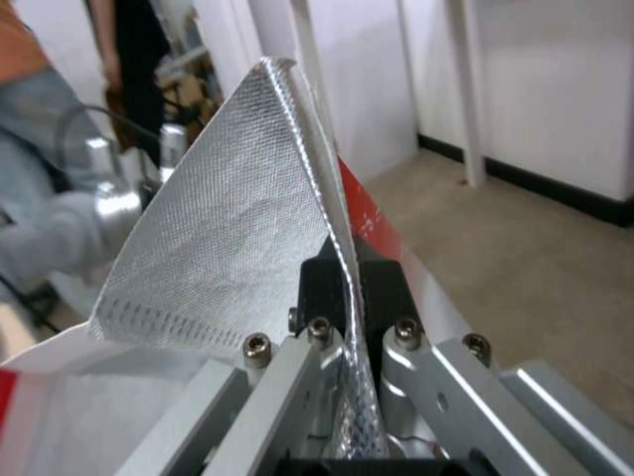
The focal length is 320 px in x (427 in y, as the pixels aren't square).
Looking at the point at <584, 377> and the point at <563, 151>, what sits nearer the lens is the point at <584, 377>.
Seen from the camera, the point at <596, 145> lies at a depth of 30in.
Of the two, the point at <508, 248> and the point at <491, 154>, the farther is the point at <491, 154>.
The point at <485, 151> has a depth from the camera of 45in.
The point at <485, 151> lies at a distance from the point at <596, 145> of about 15in.
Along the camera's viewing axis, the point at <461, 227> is 40in out.
